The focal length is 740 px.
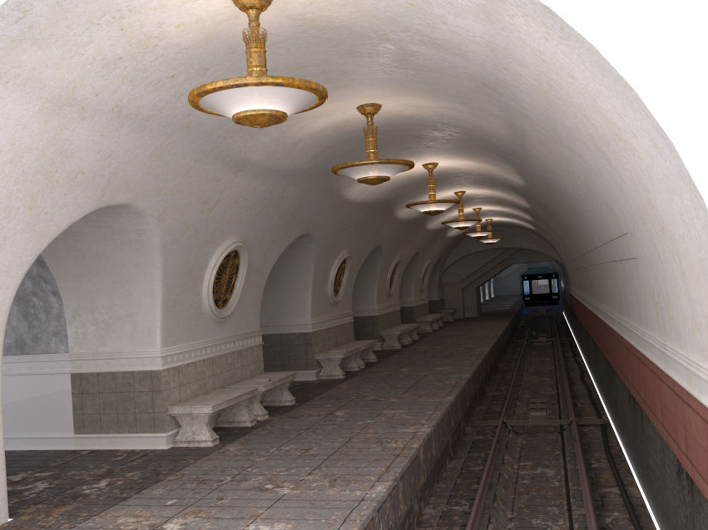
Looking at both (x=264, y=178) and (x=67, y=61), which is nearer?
(x=67, y=61)

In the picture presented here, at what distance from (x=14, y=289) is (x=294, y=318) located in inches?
343

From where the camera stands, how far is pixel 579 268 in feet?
61.2

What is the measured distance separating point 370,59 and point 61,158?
2.92 metres

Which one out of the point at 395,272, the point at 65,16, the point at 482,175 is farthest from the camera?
the point at 395,272

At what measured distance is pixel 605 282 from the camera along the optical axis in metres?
11.4

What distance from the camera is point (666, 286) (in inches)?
218

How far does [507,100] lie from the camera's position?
6.90 m

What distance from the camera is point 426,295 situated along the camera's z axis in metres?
29.3

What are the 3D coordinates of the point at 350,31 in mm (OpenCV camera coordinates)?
(-28, -1946, 6173)

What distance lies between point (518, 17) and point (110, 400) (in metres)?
7.12

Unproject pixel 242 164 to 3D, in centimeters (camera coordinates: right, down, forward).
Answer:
(-138, -124, 918)

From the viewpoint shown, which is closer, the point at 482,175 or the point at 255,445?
the point at 255,445

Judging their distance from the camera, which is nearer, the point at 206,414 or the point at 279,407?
the point at 206,414

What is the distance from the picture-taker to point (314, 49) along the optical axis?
6694 mm

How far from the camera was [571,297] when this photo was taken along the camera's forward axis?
98.6ft

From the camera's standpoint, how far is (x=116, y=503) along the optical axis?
6.73 meters

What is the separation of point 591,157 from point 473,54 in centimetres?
132

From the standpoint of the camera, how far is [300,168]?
10.7m

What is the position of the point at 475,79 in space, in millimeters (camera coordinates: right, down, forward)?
(1098, -1680, 6698)

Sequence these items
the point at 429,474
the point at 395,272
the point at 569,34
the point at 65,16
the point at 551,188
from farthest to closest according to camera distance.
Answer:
the point at 395,272
the point at 551,188
the point at 429,474
the point at 65,16
the point at 569,34

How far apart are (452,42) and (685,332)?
2.77 meters

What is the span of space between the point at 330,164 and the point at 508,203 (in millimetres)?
10121
